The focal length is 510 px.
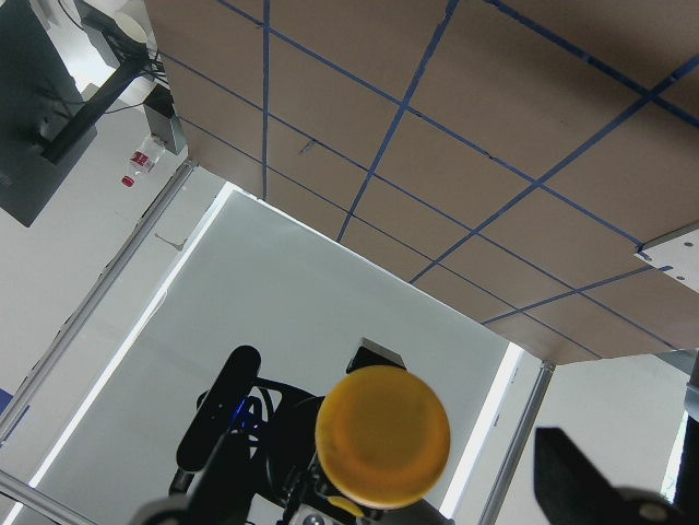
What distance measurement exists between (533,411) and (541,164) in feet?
3.187

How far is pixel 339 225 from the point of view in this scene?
4.379ft

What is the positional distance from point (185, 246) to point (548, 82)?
221.7cm

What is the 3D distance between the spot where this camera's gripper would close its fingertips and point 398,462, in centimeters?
2.3

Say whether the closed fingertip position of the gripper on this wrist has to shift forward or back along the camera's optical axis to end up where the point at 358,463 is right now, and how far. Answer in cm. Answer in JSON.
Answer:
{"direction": "forward", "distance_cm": 1.9}

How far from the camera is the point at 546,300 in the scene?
3.703ft

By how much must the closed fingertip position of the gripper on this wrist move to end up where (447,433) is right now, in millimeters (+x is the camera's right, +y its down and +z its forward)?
(23, 5, 26)

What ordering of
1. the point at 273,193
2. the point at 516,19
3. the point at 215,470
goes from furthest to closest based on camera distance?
the point at 273,193, the point at 516,19, the point at 215,470

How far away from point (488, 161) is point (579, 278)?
0.345 m

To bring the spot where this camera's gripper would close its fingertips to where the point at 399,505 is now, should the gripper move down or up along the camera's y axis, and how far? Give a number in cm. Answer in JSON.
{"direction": "down", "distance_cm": 2.6}

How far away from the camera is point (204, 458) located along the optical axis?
330mm

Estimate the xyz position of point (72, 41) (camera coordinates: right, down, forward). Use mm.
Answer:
(-723, -573, 1309)

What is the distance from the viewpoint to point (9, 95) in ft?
3.246

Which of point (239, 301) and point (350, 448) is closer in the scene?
point (350, 448)

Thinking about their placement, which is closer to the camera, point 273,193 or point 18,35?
point 18,35

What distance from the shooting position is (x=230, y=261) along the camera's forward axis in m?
2.561

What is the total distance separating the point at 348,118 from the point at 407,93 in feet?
0.520

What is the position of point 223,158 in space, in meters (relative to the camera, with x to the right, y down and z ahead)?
(-0.331, -0.269, 1.310)

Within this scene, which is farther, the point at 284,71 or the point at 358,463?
the point at 284,71

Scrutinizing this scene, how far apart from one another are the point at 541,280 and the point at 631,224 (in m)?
0.314

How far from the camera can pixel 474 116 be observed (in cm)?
72.1

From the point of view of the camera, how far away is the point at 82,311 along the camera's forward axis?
127.9cm

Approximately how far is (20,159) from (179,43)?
1.570 ft

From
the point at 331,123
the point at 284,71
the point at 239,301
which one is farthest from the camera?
the point at 239,301

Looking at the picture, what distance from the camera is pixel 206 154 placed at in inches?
52.82

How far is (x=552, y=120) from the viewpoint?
657mm

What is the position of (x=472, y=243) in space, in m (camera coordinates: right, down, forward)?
(0.252, -0.040, 1.062)
